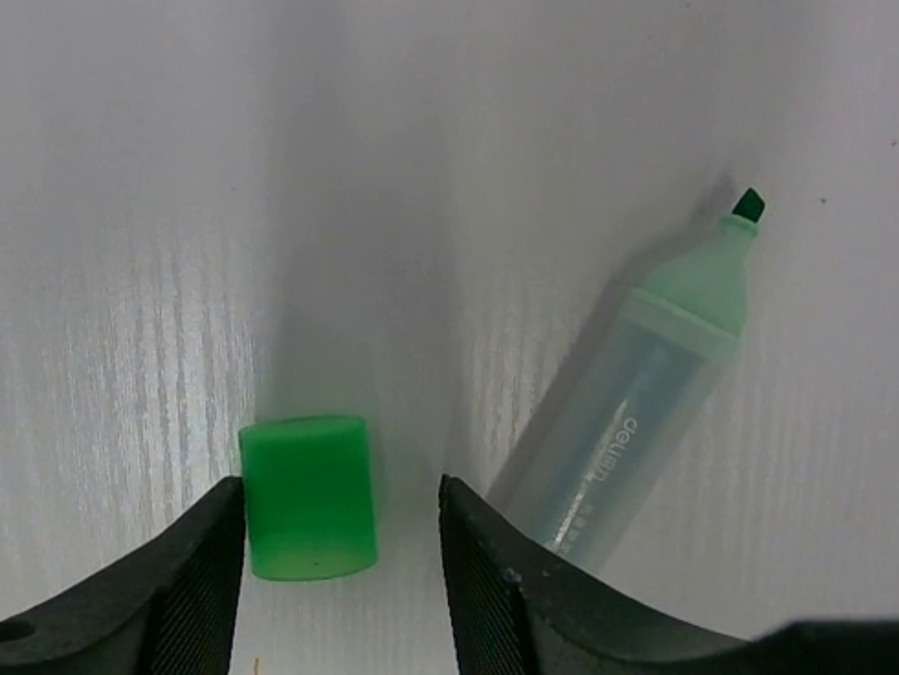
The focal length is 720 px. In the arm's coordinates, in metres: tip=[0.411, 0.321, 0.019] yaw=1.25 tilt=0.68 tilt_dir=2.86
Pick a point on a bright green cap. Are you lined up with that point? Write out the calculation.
Bright green cap: at (307, 466)
Where the gripper would land if lowered vertically: (338, 495)
Offset right in the picture ≈ -0.006 m
Offset up in the picture ≈ 0.008 m
Picture right, in the arm's axes = (cos(yaw), sin(yaw)) = (cos(1.25), sin(1.25)) = (0.315, 0.949)
Picture up, in the arm's axes = (-sin(yaw), cos(yaw)) = (-0.949, 0.315)
Move = offset right × picture right + offset up × picture up = -0.006 × (0.315, 0.949) + 0.008 × (-0.949, 0.315) = (-0.009, -0.003) m
Goal = tip + move = (0.411, 0.321) + (-0.009, -0.003) = (0.402, 0.318) m
Distance to move = √((-0.009)² + (-0.003)²) = 0.009 m
Lined up (within 0.02 m)? 0.009 < 0.02, so yes
